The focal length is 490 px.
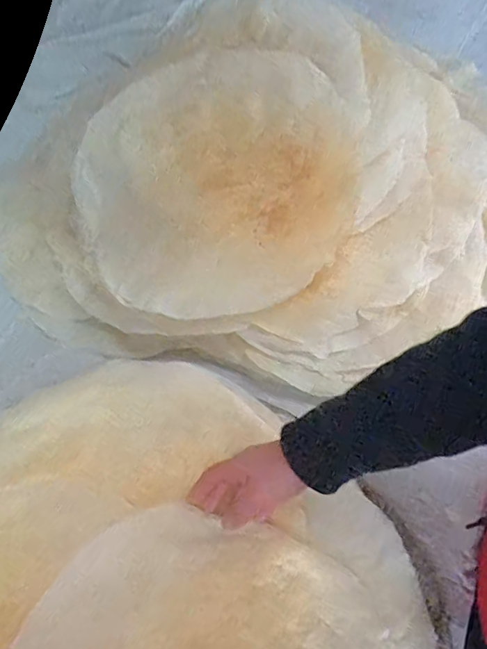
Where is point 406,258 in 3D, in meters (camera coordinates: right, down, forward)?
(0.196, -0.079, 0.591)

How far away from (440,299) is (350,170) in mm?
188

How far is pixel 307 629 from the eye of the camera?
454 millimetres

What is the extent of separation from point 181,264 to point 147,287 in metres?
0.047

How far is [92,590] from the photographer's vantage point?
1.546 feet

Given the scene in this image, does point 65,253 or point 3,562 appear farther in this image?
point 65,253

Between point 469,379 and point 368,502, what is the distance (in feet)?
0.620

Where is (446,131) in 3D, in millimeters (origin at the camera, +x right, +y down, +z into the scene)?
(272, -258, 657)

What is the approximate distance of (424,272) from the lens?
0.597 metres

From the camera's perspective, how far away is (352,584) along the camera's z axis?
1.523 ft

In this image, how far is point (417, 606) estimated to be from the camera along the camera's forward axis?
45.9 cm

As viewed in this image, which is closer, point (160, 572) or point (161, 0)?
point (160, 572)

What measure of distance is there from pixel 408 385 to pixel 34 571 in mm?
393

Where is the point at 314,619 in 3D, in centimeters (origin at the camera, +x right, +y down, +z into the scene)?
(6.6, 27.4, 45.6)

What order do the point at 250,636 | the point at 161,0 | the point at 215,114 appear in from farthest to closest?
the point at 161,0 → the point at 215,114 → the point at 250,636

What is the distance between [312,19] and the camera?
2.090 feet

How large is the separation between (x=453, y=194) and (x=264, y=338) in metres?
0.318

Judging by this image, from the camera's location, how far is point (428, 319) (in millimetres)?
574

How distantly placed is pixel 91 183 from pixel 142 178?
7.9 centimetres

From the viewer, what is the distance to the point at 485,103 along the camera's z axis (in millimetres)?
771

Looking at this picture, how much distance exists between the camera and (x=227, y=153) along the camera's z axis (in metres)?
0.586

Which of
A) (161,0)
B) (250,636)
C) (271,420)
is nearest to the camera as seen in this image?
(250,636)

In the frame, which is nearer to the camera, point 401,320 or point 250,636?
point 250,636
